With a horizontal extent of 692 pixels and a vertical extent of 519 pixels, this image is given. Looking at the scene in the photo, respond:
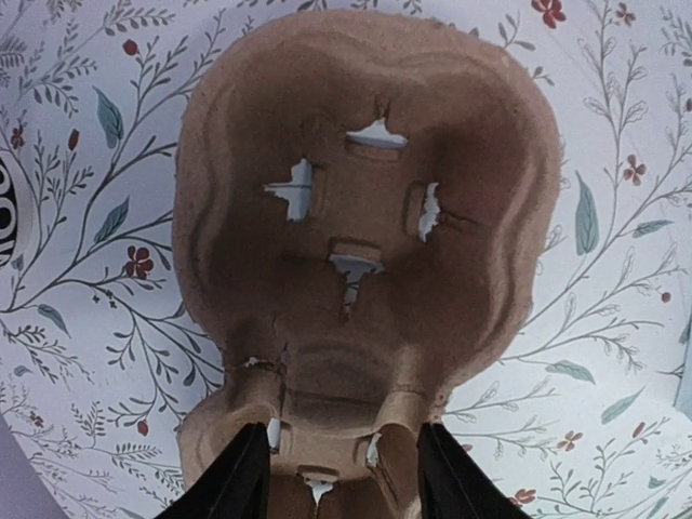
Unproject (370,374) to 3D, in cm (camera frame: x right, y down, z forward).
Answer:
(0.8, 3.4, 10.1)

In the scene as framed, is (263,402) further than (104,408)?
No

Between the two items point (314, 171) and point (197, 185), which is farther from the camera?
point (314, 171)

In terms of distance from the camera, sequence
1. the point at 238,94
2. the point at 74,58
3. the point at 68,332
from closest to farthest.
the point at 238,94 → the point at 74,58 → the point at 68,332

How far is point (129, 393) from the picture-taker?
0.528 ft

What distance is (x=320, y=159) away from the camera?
5.14 inches

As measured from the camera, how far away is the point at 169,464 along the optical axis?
17.0cm

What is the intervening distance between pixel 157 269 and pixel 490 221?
132 millimetres

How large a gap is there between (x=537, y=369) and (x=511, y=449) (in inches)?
1.88

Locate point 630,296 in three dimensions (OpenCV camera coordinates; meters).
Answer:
(0.137, 0.020, 0.138)

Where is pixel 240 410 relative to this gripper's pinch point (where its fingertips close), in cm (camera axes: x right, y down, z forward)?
(-2.9, -0.8, 0.2)

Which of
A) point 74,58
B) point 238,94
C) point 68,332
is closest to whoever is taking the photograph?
point 238,94

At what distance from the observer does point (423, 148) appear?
12.5 cm

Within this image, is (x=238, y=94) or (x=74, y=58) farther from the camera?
(x=74, y=58)

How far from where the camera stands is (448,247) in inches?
4.75

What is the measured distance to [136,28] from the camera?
12.5 centimetres

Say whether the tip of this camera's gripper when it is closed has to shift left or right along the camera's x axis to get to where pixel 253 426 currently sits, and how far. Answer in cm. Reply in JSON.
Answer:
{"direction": "left", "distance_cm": 2.3}

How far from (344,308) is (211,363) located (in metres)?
0.074

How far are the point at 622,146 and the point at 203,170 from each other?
0.538 feet

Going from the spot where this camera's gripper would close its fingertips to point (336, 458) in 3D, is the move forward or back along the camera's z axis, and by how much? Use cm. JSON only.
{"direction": "forward", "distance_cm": 5.5}

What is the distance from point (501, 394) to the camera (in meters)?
0.150

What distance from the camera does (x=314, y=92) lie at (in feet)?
0.339

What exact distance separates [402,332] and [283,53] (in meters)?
0.087

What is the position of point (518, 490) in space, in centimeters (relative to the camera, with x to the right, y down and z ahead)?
(9.9, 13.3, 16.2)

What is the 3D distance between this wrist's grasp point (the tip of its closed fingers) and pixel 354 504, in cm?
7.3

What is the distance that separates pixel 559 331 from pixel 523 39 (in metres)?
0.125

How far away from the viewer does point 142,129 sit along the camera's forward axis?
0.134 meters
